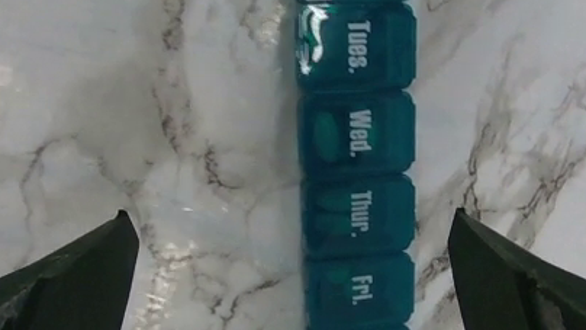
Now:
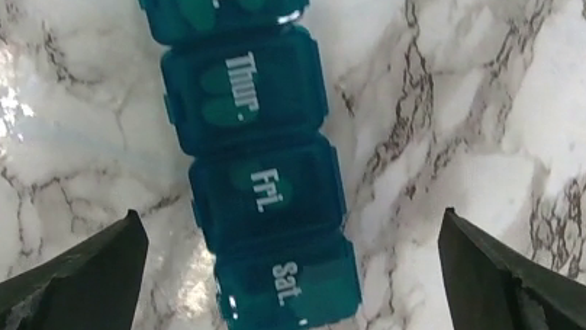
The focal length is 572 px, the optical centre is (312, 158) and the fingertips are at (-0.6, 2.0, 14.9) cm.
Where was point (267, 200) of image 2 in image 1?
[360, 297]
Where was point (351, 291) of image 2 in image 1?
out of view
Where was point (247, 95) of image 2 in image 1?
[361, 219]
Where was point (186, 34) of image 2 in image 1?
[326, 170]
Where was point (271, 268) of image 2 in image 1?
out of view
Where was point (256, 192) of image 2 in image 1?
[353, 290]
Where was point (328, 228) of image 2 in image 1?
[399, 323]
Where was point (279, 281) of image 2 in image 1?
out of view
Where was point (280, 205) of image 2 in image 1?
[368, 301]
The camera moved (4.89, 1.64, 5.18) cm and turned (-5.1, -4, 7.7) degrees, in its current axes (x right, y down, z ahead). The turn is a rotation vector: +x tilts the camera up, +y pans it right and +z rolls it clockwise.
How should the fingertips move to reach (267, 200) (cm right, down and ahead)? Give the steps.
Match in image 1: (360, 297)
Lens distortion: small
Corrected for the turn = (360, 297) rotated by (5.1, 4, -7.7) degrees = (414, 235)
Parallax in x = 414 - 267 = 147 px
Pixels from centre = 414 - 312 = 102 px
Depth = (focal length × move right - pixels from centre × move ahead) / parallax = (572 × 4.89 - 102 × 5.18) / 147 = (2797.08 - 528.36) / 147 = 2268.72 / 147 = 15.4 cm
Right of the camera = (x - centre x) × depth / focal length = (267 - 312) × 15.4 / 572 = -1.2 cm
Down from the camera = (y - centre y) × depth / focal length = (200 - 158) × 15.4 / 572 = 1.1 cm
Offset = (right, down, depth) - fingertips = (-1.2, 1.1, 15.4) - (-0.6, 2.0, 14.9) = (-0.6, -0.9, 0.5) cm
If I closed now, would that point be between the fingertips? maybe
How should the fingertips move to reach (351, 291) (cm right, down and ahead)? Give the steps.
Match in image 1: out of view, so can't triangulate
Estimated depth ≈ 16.5 cm
Right of the camera = (x - centre x) × depth / focal length = (351 - 312) × 16.5 / 572 = 1.1 cm
Down from the camera = (y - centre y) × depth / focal length = (291 - 158) × 16.5 / 572 = 3.8 cm
Offset = (right, down, depth) - fingertips = (1.1, 3.8, 16.5) - (-0.6, 2.0, 14.9) = (1.7, 1.8, 1.6) cm
If I closed now, would that point be between the fingertips? no
